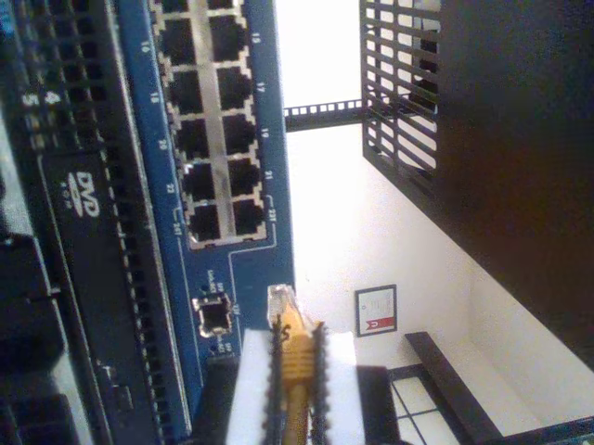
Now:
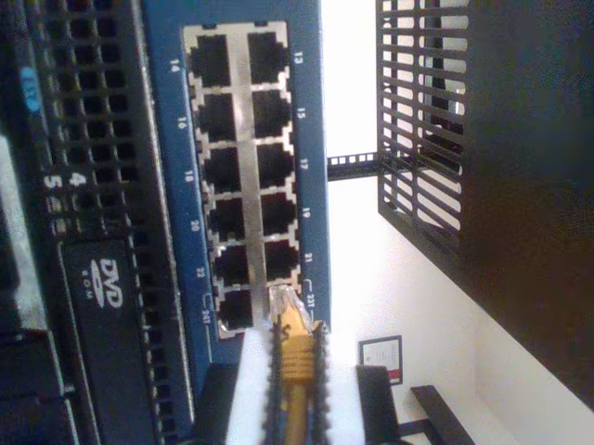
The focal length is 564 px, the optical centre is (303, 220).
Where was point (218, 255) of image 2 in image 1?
[186, 172]
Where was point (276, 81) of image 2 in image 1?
[230, 6]
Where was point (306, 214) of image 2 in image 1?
[265, 134]
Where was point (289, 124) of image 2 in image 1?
[245, 49]
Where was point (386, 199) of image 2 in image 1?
[370, 143]
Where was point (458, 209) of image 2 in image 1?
[434, 148]
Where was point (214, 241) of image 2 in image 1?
[182, 159]
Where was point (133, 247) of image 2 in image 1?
[105, 162]
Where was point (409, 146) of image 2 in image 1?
[391, 88]
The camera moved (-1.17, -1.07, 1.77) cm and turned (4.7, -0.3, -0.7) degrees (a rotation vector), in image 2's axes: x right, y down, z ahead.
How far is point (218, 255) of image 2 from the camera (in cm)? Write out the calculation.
Same point in image 1: (186, 172)
Lens distortion: small
Without the rotation = (186, 172) rotated by (-4.7, 0.3, 0.7) degrees = (190, 217)
Disparity in y = 217 - 255 = -38 px
Pixels from centre = 217 - 220 = -3 px
Depth = (focal length * move down - pixels from centre * move ahead) / disparity = (564 * (-1.07) - (-3) * 1.77) / (-38) = (-603.48 - (-5.31)) / (-38) = -598.17 / (-38) = 15.7 cm
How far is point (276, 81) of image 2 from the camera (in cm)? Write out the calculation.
Same point in image 1: (230, 6)
Lens distortion: small
Without the rotation = (230, 6) rotated by (-4.7, 0.3, 0.7) degrees = (237, 57)
Disparity in x = 237 - 276 = -39 px
Pixels from centre = 237 - 303 = -66 px
Depth = (focal length * move right - pixels from centre * move ahead) / disparity = (564 * (-1.17) - (-66) * 1.77) / (-39) = (-659.88 - (-116.82)) / (-39) = -543.06 / (-39) = 13.9 cm
